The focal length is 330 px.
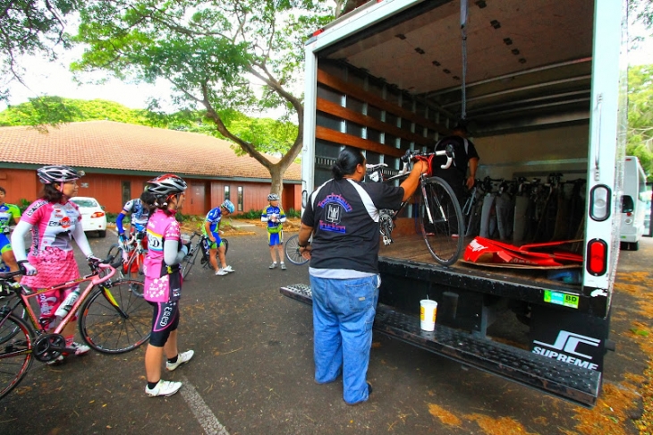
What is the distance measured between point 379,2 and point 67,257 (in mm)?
3635

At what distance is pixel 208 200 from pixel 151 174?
12.8 ft

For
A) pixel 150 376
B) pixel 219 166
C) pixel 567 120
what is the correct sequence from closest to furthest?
pixel 150 376, pixel 567 120, pixel 219 166

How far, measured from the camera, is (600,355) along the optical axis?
2.02 metres

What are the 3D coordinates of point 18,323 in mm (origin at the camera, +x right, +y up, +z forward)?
(-2395, -824, 2551)

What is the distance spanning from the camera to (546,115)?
6270mm

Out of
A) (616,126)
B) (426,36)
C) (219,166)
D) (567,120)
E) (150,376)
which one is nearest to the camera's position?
(616,126)

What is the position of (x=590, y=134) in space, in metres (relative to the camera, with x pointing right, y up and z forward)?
(1.51, 0.47, 1.88)

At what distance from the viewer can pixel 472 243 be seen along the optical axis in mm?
2965

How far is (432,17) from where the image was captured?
3236 millimetres

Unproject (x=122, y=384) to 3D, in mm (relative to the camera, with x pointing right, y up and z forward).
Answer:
(-1740, -1420, 2793)

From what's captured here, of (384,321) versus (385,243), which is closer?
(384,321)

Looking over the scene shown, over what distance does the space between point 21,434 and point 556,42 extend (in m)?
6.26

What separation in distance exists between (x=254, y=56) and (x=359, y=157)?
1313cm

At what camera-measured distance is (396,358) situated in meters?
3.35

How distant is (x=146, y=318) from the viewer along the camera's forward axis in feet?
13.0

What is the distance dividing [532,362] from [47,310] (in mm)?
3880

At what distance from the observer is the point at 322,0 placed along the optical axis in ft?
39.8

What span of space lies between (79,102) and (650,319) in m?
50.3

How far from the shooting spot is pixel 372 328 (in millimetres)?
2615

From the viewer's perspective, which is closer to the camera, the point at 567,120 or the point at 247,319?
the point at 247,319

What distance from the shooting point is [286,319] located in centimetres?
434
